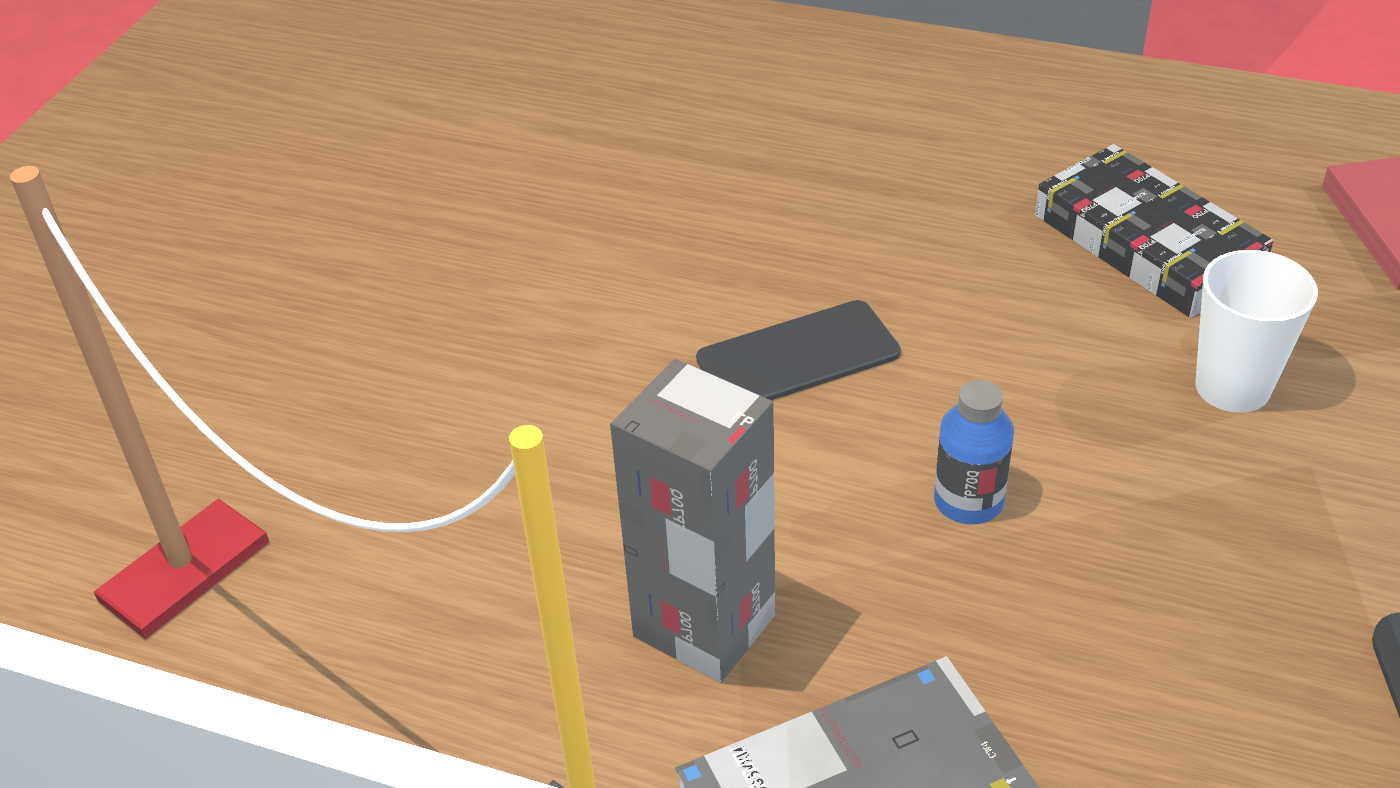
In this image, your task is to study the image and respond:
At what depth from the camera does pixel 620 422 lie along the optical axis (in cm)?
96.8

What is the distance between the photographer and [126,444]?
3.496ft

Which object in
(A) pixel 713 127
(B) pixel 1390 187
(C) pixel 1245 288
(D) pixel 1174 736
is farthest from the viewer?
(A) pixel 713 127

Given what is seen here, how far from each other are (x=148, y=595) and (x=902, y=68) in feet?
2.92

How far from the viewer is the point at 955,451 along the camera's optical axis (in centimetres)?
113.2

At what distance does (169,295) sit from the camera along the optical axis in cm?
139.8

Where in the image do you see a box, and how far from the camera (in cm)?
(697, 516), 97.5 cm

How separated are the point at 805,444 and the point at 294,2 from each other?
863 mm

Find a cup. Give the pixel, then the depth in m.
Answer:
(1245, 342), 1.187 m

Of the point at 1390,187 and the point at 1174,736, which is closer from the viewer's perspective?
the point at 1174,736

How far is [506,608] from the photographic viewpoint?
113.6 cm

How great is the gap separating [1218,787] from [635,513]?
0.41m

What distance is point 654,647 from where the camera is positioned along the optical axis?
3.625ft

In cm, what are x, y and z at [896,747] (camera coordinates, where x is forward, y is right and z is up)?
(101.2, 12.3, -22.2)

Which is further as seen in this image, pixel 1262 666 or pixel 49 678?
pixel 1262 666

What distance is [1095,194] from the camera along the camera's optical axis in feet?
4.57

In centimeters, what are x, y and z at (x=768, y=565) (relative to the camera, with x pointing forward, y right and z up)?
(107.4, 4.6, -11.4)

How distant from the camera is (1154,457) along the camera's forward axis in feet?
3.99

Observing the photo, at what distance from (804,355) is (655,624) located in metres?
0.31
